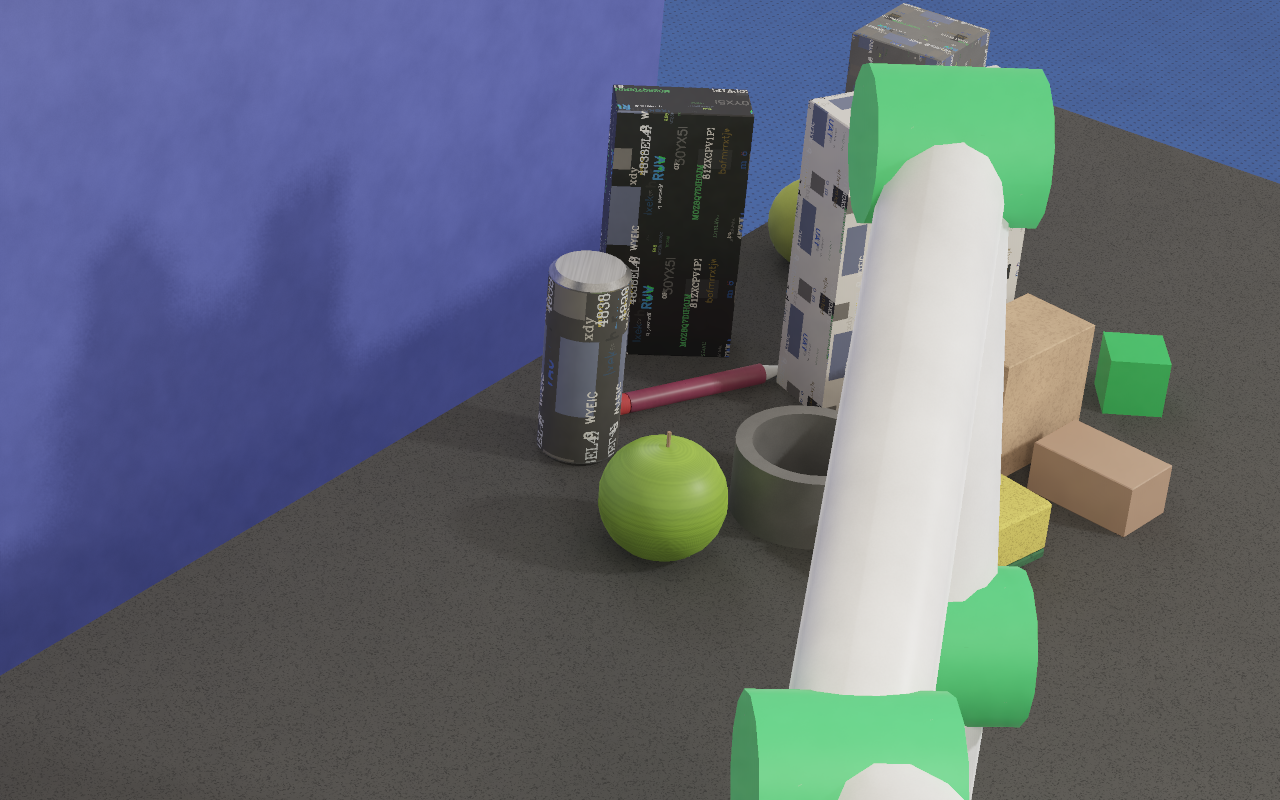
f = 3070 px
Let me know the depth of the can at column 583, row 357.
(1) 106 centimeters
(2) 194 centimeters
(2) 194 centimeters
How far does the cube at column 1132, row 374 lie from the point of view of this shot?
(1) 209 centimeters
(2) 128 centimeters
(1) 209 centimeters
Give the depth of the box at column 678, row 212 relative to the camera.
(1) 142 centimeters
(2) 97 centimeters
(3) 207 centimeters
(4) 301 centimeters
(3) 207 centimeters
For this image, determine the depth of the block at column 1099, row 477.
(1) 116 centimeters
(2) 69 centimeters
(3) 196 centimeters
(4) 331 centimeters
(3) 196 centimeters
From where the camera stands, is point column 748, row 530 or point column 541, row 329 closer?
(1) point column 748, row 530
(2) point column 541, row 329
(1) point column 748, row 530
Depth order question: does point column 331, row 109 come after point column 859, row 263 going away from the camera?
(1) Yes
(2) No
(1) Yes
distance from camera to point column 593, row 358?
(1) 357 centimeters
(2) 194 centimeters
(2) 194 centimeters
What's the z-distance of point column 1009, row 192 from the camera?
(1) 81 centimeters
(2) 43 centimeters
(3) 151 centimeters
(3) 151 centimeters
